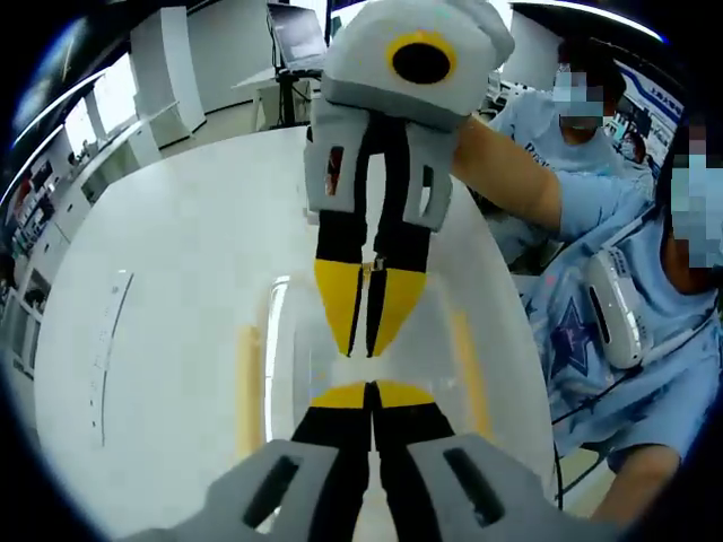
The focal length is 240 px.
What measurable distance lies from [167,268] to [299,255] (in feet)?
0.683

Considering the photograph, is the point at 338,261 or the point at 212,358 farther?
the point at 212,358

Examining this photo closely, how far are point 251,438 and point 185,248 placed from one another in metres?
0.270

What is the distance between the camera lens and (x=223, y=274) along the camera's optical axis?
0.821 feet

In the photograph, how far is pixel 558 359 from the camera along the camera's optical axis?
0.243 m

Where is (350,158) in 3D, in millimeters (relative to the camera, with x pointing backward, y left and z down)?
(-105, 8, -53)

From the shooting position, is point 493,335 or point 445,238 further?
point 445,238

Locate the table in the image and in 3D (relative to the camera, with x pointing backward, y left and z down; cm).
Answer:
[171,340], at (-19.6, 22.6, 8.0)

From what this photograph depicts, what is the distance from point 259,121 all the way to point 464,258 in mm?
3088

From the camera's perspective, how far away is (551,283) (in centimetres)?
29.5

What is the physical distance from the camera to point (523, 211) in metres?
0.270

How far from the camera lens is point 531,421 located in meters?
0.161

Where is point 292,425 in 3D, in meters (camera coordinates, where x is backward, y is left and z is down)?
(-0.166, 0.065, 0.132)

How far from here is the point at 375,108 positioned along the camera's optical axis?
0.322ft

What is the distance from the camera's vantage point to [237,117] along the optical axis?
2627mm

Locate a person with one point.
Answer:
(633,340)

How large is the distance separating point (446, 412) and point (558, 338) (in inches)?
8.86

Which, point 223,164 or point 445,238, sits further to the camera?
point 223,164

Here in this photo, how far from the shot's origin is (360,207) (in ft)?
0.364

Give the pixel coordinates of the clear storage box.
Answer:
[373,373]
